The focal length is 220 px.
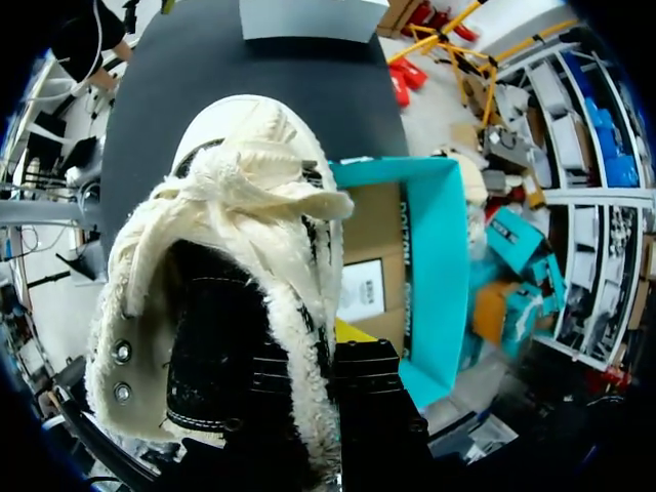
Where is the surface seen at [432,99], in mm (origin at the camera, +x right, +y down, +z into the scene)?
(766, -1056, 1209)

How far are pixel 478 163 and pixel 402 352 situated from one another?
127.7 centimetres

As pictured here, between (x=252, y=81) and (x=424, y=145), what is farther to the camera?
(x=424, y=145)

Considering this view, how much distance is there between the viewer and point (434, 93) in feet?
3.966

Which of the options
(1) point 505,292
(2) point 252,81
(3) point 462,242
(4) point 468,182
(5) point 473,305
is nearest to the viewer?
(3) point 462,242

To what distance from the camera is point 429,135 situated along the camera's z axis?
48.14 inches

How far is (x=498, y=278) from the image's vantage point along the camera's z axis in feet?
3.748

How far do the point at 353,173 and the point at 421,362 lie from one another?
0.379m

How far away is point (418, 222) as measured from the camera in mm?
344

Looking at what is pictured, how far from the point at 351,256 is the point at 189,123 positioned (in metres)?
0.402

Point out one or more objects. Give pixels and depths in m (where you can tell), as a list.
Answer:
- shoe (237, 206)
- shoebox (436, 267): 0.316 m

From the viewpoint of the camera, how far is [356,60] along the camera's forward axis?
35.2 cm

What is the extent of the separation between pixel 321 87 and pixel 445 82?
65.57 inches

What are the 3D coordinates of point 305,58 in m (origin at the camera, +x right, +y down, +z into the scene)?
(-0.046, -0.387, 0.332)

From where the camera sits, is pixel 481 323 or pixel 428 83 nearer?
pixel 481 323

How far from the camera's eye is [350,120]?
0.363m

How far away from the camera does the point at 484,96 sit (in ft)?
4.006

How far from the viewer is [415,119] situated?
119.5cm
